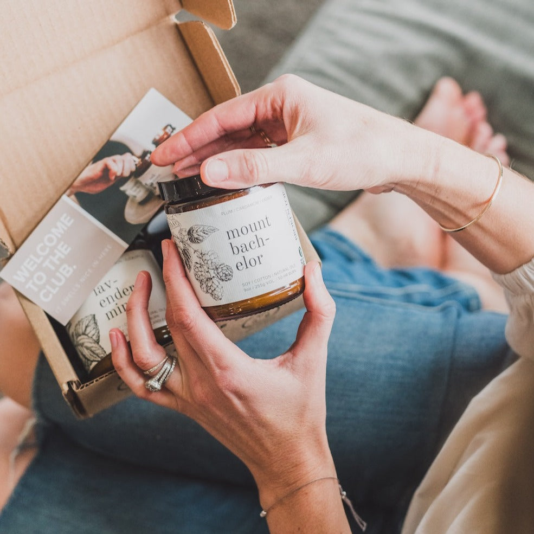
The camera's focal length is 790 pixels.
- Find the distance between the stacked silver ring at (x=161, y=374) and the camera. [cm]
- roughly 44.9 cm
- The thin chain bracelet at (x=341, y=494) — depth? [cm]
- roughly 47.2 cm
- Please report the distance between the lens and the gold bangle bracelet at (x=487, y=204). [cm]
- roughly 46.0 cm
